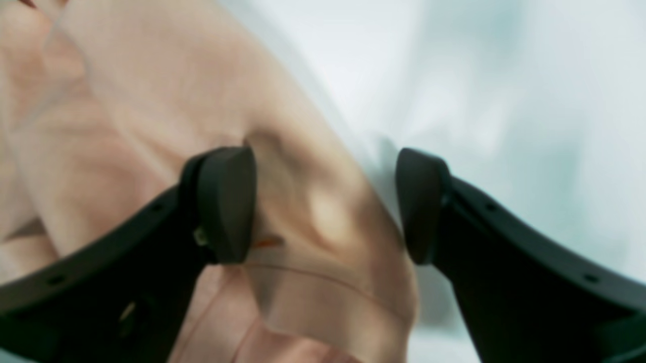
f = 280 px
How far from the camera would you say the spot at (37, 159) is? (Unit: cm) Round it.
Its depth is about 12 cm.
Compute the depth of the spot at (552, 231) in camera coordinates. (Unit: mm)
Approximately 110 mm.
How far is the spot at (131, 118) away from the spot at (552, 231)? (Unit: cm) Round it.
My estimate is 18 cm.
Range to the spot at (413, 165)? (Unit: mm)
Roughly 92 mm from the viewpoint.
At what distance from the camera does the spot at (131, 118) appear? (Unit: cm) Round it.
The depth is 11 cm.
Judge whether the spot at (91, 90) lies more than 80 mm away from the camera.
yes
